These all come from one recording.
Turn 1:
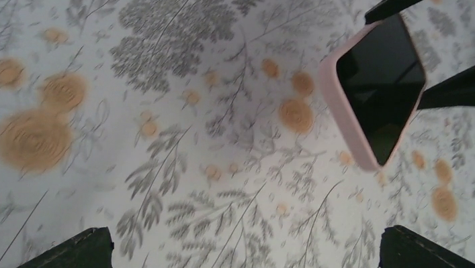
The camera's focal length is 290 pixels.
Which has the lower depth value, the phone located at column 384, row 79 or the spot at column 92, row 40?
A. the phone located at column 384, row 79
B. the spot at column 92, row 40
A.
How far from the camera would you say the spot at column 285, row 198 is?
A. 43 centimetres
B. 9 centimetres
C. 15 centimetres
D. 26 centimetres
D.
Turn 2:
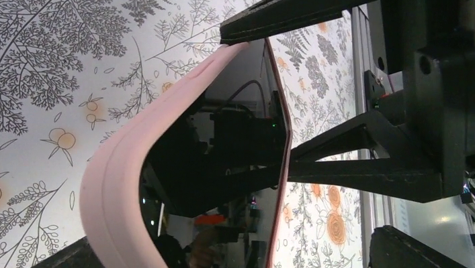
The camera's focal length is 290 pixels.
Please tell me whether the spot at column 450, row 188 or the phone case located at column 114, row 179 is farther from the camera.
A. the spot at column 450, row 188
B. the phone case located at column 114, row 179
A.
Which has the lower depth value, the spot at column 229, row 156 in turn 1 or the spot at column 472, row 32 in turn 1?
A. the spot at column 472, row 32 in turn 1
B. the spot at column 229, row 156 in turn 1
B.
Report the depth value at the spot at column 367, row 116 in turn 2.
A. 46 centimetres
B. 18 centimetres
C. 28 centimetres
B.
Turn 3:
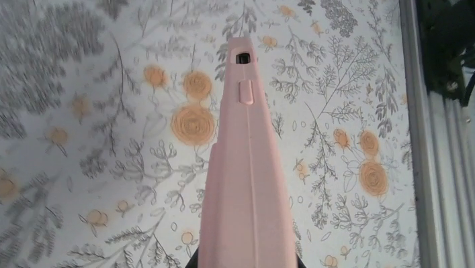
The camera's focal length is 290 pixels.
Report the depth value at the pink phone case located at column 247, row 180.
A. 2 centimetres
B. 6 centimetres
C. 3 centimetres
B.
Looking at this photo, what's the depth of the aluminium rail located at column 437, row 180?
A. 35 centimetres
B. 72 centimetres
A.
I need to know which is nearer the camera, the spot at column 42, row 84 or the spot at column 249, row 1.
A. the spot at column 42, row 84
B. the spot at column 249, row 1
A.
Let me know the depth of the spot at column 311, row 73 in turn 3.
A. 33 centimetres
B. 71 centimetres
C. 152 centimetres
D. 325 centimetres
A.
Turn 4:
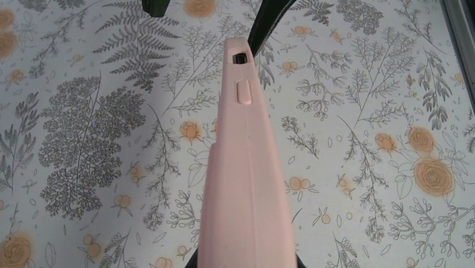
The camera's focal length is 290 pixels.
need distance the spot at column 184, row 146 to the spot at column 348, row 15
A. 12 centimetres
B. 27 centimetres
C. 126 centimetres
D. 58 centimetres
B.
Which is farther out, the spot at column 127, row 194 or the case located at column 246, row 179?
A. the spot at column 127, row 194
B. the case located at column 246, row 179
A.
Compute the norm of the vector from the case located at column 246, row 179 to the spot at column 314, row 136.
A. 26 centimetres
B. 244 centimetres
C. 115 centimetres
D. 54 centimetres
A.
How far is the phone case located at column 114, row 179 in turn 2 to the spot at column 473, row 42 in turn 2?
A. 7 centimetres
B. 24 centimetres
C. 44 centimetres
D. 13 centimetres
D.
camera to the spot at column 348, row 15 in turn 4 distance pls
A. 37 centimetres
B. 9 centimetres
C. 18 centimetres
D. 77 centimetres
A.
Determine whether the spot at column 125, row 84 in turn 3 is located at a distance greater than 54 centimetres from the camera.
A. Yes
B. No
B.
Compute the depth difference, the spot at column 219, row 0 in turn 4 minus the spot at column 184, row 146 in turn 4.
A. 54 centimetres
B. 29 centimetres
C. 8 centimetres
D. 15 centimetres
C.
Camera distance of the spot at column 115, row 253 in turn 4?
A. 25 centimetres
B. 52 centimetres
A.
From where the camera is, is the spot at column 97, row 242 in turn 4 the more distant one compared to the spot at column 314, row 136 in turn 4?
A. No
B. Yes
A.
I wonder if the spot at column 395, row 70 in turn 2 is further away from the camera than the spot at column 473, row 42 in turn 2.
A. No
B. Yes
B.
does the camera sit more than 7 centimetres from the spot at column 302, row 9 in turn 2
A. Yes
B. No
A.
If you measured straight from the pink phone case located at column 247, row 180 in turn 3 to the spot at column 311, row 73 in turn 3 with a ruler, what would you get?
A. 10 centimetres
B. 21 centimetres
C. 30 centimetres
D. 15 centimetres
C.
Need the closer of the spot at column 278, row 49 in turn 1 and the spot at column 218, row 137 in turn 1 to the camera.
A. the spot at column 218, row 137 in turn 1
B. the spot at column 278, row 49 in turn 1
A.
